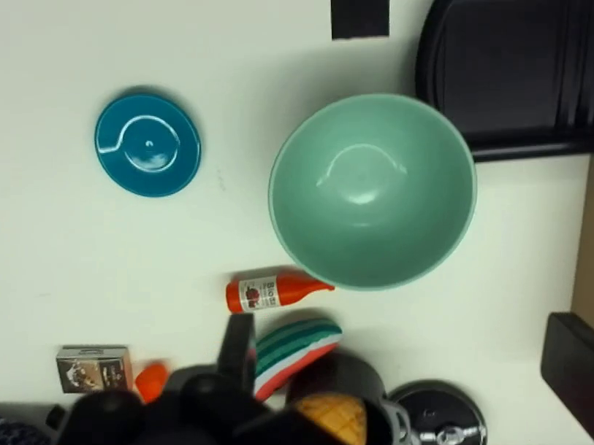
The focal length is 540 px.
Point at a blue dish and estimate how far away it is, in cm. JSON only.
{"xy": [148, 145], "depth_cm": 49.3}
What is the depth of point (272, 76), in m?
0.476
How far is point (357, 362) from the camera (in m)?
0.572
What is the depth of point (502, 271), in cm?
54.7
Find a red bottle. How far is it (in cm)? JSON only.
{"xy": [277, 292], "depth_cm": 53.5}
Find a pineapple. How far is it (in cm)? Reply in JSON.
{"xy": [339, 418], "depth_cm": 52.7}
